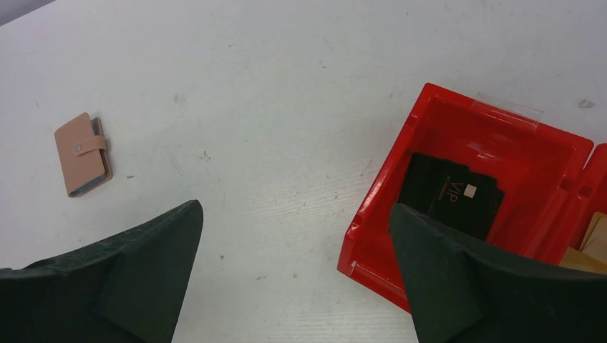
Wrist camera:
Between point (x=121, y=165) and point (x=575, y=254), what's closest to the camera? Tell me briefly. It looks like point (x=575, y=254) is nearer.
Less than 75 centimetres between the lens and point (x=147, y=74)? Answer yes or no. yes
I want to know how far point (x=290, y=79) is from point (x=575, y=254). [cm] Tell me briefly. I'd say 32.4 centimetres.
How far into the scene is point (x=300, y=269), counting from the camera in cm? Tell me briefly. Roughly 33.8 centimetres from the viewpoint.
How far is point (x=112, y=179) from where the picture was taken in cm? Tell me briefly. It's about 44.4 centimetres away.
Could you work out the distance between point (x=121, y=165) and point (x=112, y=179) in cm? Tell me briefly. Straight line: 2.5 centimetres.
